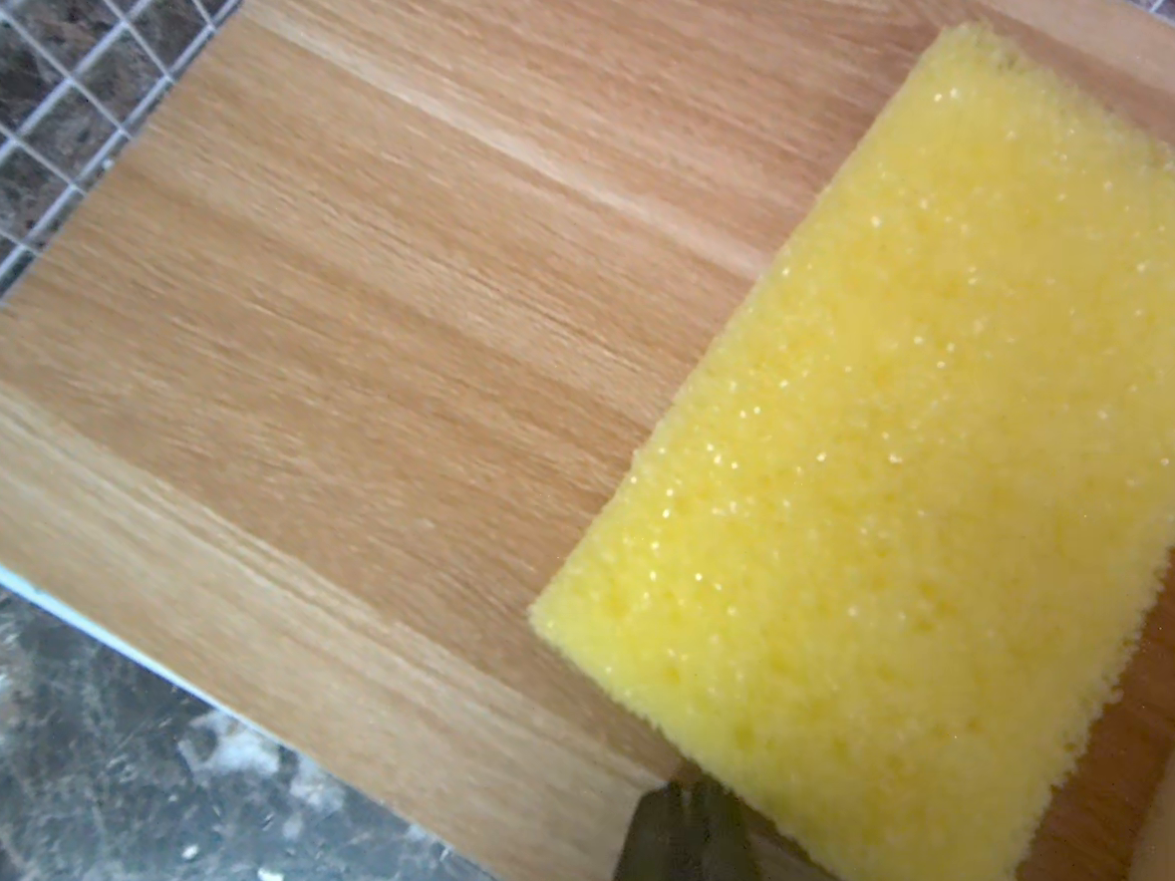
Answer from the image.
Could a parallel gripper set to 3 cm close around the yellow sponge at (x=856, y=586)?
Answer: No.
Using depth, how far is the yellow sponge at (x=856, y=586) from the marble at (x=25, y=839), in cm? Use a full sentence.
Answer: The marble at (x=25, y=839) lies at a distance from the yellow sponge at (x=856, y=586) of about 14.0 cm.
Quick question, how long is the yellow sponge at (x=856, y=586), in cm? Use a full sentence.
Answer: In real life, the yellow sponge at (x=856, y=586) is about 11.5 cm long.
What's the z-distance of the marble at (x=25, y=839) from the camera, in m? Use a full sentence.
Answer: From the viewpoint of this photo, the marble at (x=25, y=839) is 0.110 m away.
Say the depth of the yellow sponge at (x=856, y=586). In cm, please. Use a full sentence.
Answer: The range from the camera to the yellow sponge at (x=856, y=586) is 9.2 cm.
